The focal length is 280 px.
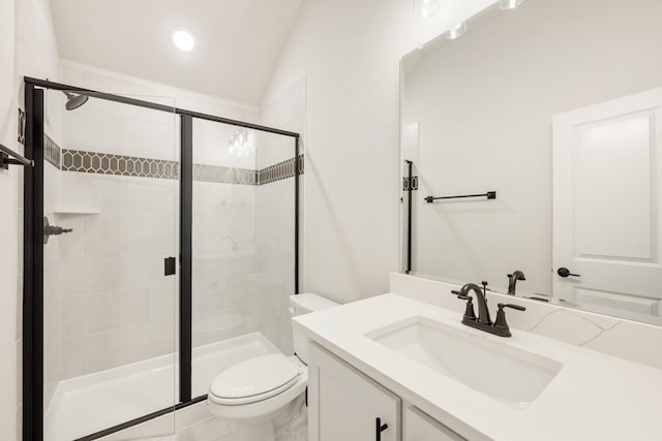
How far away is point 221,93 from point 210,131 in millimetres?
780

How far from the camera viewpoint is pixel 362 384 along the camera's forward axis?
2.26ft

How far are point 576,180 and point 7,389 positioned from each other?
2.14 metres

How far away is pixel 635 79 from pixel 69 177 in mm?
2508

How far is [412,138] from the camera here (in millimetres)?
1256

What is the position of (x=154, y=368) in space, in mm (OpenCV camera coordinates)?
(-1251, 1049, 1952)

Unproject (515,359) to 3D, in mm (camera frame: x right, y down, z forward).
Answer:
(506, 382, 754)

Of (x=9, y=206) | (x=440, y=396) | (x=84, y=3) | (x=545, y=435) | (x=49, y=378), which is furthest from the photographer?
(x=84, y=3)

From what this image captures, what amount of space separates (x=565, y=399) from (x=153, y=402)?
202 cm

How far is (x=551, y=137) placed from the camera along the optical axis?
85 cm

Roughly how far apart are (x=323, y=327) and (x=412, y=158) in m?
0.83

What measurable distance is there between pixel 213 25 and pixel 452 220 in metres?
2.16

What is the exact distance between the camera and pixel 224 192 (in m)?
2.06

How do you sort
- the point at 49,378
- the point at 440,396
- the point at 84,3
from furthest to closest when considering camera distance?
the point at 84,3
the point at 49,378
the point at 440,396

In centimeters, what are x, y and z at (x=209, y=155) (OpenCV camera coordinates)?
(-85, -45, 192)

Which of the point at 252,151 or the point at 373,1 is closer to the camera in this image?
the point at 373,1

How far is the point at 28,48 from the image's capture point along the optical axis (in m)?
1.25

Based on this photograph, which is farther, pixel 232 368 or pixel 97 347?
pixel 97 347

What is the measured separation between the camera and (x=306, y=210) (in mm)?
1994

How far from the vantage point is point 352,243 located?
1.57 meters

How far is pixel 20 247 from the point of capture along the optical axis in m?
1.21

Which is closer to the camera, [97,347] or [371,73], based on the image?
[371,73]

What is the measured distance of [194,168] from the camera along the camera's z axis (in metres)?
1.81
